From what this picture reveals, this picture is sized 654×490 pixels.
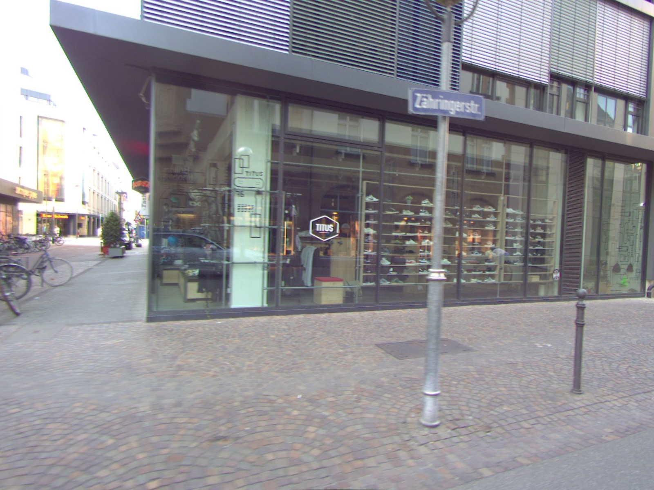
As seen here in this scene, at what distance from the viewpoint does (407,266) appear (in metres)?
10.1

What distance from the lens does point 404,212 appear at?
16.4m

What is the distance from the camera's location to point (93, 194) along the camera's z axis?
7766 cm

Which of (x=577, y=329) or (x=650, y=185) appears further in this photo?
(x=650, y=185)

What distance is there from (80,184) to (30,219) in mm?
8478

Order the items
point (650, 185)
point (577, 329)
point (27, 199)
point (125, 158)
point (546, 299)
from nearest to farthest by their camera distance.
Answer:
point (577, 329) < point (546, 299) < point (650, 185) < point (125, 158) < point (27, 199)

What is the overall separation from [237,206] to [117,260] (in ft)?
41.2

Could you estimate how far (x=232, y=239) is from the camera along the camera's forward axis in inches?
286

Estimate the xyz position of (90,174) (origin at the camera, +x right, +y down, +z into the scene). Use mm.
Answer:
(-41685, -11894, 72969)

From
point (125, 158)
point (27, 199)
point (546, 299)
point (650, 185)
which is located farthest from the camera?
point (27, 199)

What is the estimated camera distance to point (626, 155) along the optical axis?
36.4 ft

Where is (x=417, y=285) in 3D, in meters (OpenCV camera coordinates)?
(2.27, 0.98, 10.03)

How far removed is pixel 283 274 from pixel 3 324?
4.32 meters

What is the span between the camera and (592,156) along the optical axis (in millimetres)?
10810

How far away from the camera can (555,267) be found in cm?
1002

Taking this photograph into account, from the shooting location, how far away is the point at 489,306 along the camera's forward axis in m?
8.25

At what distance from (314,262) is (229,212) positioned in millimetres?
2762

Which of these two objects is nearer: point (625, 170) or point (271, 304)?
point (271, 304)

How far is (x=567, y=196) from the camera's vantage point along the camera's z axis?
10.1m

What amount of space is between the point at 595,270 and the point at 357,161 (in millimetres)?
7485

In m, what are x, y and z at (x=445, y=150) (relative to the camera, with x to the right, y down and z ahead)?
(0.97, -0.75, 3.26)

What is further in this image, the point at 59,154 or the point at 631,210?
the point at 59,154

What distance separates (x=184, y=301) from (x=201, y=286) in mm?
390
